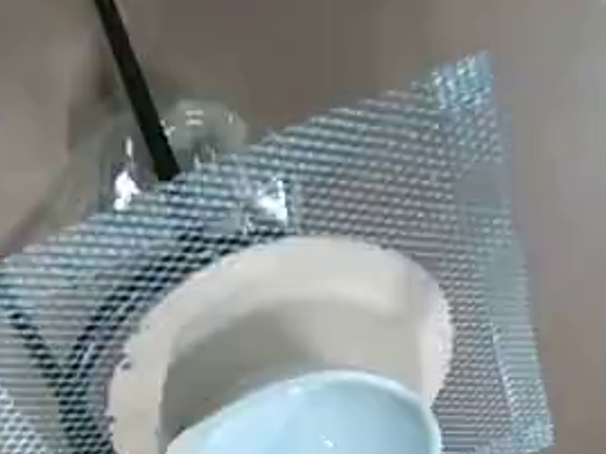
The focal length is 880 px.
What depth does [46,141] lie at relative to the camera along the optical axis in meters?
0.289

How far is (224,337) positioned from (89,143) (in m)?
0.130

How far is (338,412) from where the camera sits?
0.183 metres

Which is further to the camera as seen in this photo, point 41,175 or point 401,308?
point 41,175

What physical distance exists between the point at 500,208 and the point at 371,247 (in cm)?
3.0

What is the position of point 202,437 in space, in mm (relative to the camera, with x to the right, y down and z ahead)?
(-20, 43, 175)

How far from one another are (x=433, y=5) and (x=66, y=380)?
0.195 metres

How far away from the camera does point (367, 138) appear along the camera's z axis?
0.583ft

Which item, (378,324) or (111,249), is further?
(378,324)

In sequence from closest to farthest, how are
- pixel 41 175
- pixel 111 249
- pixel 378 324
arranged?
pixel 111 249
pixel 378 324
pixel 41 175

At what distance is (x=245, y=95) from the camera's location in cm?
30.7

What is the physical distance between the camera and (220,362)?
0.186 m

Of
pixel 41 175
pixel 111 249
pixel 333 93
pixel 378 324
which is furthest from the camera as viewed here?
pixel 333 93

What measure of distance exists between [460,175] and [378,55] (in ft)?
0.453

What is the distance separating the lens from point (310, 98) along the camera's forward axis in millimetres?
316

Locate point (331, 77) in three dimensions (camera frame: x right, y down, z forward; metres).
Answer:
(0.010, -0.051, 0.315)

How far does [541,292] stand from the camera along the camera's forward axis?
1.334 feet

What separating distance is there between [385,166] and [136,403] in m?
0.075

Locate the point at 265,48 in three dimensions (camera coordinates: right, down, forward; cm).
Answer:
(-1.3, -5.9, 30.1)

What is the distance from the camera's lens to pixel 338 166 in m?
0.180

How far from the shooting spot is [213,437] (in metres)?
0.175

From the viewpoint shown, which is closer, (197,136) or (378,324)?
(378,324)

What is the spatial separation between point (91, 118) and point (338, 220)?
0.134 m
